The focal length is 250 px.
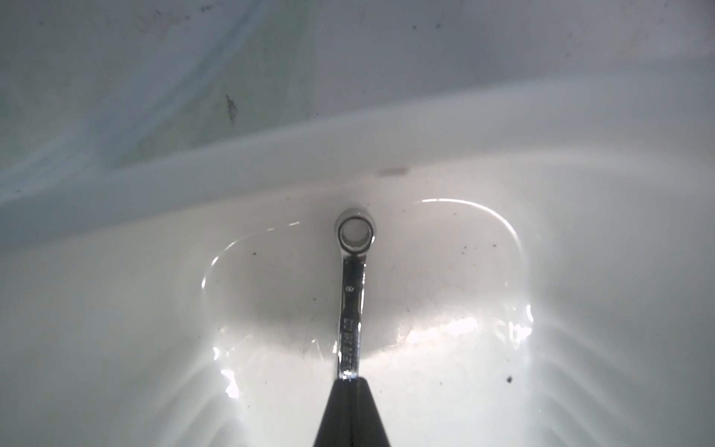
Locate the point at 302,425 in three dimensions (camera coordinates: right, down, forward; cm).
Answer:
(-2.3, 8.6, 12.0)

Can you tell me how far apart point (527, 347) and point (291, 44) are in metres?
0.13

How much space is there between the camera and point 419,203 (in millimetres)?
84

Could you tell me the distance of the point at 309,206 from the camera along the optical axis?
89mm

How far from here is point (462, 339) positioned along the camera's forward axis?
10.0 centimetres

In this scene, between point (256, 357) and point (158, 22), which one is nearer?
point (158, 22)

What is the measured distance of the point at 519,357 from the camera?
0.324 ft

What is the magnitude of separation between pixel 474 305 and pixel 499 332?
0.050 feet

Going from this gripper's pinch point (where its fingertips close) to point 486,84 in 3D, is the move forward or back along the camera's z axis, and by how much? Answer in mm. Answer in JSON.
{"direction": "back", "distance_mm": 19}

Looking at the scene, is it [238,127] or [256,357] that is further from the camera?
[256,357]

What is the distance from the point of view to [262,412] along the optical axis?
0.393 feet

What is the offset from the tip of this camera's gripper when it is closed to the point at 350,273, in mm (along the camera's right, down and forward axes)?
(0, -37, 1)

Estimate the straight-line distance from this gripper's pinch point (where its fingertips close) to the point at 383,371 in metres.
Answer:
0.02

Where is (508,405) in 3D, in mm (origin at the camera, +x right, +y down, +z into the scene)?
(67, 68, 106)

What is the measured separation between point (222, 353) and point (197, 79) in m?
0.10

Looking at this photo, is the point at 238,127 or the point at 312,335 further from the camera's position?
the point at 312,335

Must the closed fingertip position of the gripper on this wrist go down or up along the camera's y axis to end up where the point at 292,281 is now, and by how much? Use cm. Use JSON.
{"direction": "up", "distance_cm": 3.3}

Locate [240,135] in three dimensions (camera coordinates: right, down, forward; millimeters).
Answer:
(-38, -32, 87)

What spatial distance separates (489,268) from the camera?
89mm

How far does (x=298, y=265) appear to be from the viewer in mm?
97

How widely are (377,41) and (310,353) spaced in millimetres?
111

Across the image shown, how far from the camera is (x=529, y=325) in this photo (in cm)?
9.4

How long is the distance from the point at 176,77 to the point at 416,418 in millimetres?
157

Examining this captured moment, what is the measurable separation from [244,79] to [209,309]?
8.4 cm

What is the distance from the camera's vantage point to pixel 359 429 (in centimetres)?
6.7
